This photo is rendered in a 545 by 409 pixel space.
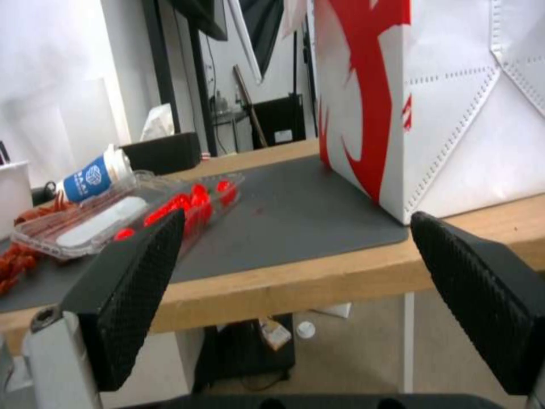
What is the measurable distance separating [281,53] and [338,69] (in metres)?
2.48

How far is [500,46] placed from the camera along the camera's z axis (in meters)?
0.24

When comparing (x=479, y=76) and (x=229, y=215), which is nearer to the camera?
(x=479, y=76)

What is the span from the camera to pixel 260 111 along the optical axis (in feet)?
8.98

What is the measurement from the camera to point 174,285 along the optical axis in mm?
250

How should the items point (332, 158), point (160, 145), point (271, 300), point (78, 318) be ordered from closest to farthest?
point (78, 318) → point (271, 300) → point (332, 158) → point (160, 145)

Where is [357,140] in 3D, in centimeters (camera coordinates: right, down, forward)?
(9.7, -5.6, 32.2)

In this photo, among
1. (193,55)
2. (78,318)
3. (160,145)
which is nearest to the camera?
(78,318)

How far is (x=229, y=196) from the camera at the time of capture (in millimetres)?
391

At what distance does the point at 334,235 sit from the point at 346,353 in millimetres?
1097

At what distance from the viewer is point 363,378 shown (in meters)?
1.11

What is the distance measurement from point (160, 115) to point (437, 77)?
0.74 metres

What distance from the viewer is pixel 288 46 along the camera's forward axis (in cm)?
256.8

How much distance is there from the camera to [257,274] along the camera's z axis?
24.3 cm

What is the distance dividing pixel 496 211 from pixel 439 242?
0.22m

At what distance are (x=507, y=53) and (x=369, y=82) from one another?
0.11 meters

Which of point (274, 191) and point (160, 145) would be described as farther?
point (160, 145)

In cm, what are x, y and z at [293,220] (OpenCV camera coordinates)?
(2.2, 1.4, 32.4)

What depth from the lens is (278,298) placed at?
22.6 centimetres

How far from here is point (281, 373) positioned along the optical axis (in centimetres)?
118.4

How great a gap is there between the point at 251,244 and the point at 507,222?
0.23m

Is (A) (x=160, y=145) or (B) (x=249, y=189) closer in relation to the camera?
(B) (x=249, y=189)

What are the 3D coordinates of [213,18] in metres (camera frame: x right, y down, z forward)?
(-0.287, -0.659, 1.299)
